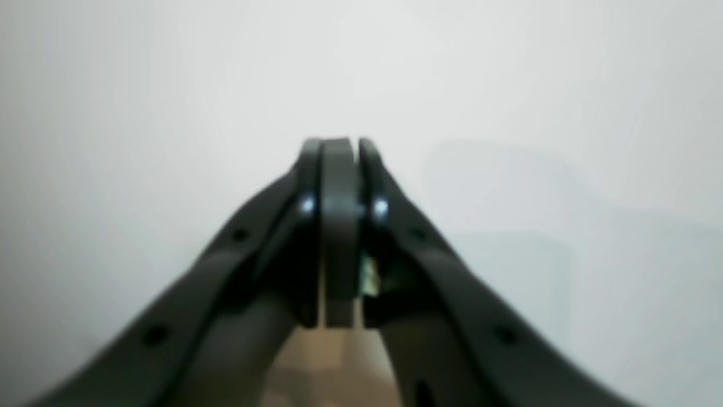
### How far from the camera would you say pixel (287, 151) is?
approximately 7.2in

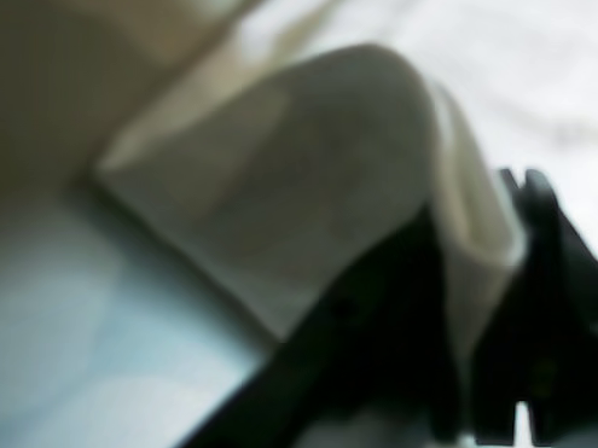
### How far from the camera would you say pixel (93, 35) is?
approximately 4.6in

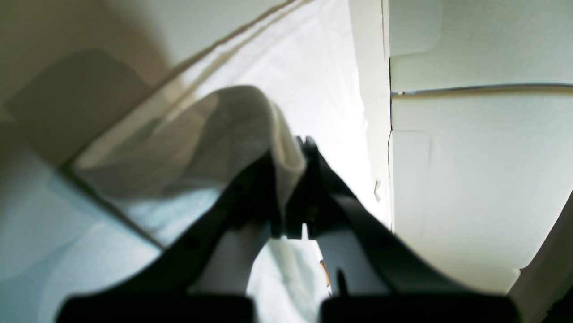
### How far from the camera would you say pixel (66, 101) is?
approximately 3.2in

